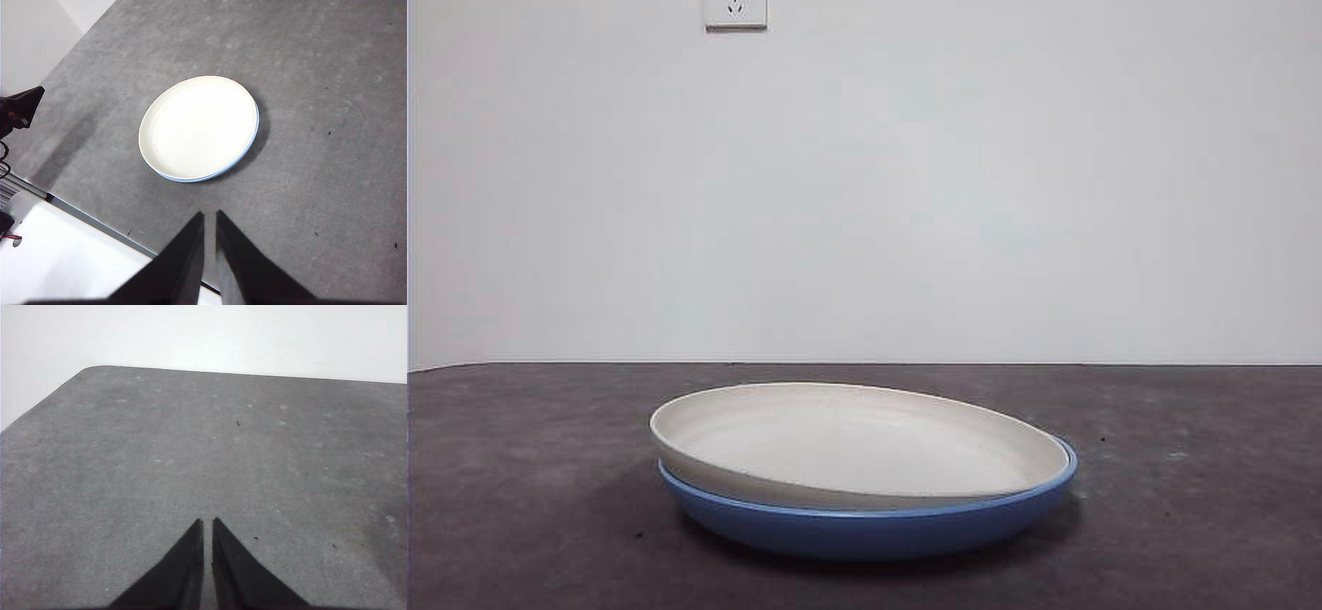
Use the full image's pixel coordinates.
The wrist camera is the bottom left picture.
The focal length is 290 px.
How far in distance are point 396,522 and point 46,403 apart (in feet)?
1.806

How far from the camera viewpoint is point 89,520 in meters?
0.282

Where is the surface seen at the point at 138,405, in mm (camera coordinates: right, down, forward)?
(-127, -95, 525)

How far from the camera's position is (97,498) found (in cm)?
30.8

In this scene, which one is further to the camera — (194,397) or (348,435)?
(194,397)

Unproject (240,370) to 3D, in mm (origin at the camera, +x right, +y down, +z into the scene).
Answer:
(81, -218, 719)

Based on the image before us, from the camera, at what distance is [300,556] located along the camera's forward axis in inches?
10.24

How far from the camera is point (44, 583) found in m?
0.223

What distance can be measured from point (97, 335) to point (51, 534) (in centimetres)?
55.0

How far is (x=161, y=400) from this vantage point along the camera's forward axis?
551 mm

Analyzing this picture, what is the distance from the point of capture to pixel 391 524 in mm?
300

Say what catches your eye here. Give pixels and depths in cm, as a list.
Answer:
- desk (191,451): 40.1 cm

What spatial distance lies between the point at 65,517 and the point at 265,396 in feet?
1.464

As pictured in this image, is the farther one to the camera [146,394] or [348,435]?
[146,394]

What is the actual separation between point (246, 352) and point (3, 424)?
2.180 ft

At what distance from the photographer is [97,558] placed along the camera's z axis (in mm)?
245

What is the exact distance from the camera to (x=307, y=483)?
353 millimetres

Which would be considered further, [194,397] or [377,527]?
[194,397]
